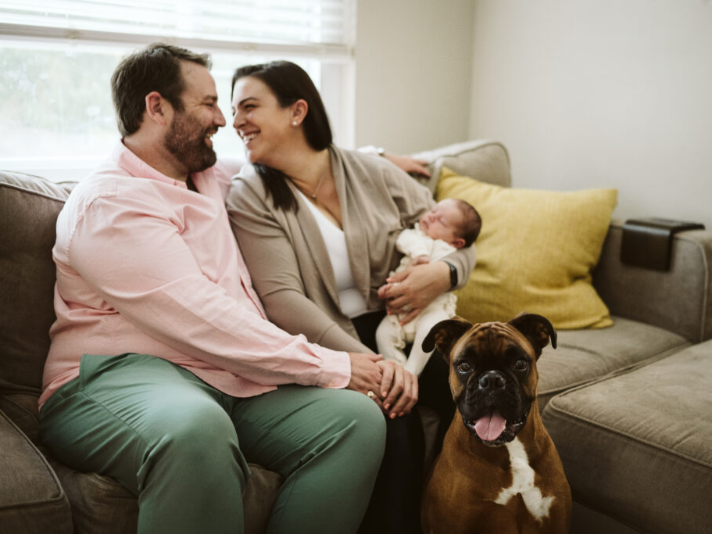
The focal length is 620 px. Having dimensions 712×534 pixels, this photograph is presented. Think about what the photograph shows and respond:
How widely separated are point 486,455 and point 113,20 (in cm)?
184

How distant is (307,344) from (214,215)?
422 mm

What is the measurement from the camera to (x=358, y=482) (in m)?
1.28

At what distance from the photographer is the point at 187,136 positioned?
1563 millimetres

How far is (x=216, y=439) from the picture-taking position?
1.16 meters

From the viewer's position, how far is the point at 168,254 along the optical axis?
135 cm

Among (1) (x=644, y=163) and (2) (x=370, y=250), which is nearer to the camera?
(2) (x=370, y=250)

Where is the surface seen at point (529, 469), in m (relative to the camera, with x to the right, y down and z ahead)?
(0.36, 0.42, 1.29)

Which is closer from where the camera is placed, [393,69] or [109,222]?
[109,222]

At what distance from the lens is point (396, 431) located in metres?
1.41

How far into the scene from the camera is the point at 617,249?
2.23 m

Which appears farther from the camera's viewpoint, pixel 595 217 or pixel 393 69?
pixel 393 69

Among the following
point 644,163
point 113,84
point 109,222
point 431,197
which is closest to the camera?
point 109,222

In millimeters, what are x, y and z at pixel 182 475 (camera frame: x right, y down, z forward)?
(-306, 368, 1107)

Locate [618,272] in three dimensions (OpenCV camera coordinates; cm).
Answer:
(95, 2, 223)

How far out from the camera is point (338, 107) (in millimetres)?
2772

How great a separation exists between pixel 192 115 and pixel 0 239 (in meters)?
0.52

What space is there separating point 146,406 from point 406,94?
2.09m

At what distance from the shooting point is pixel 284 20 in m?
2.45

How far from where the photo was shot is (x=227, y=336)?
134cm

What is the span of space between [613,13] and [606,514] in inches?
76.9

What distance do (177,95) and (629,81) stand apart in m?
1.82

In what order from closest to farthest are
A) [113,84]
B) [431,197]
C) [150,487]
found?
[150,487] < [113,84] < [431,197]
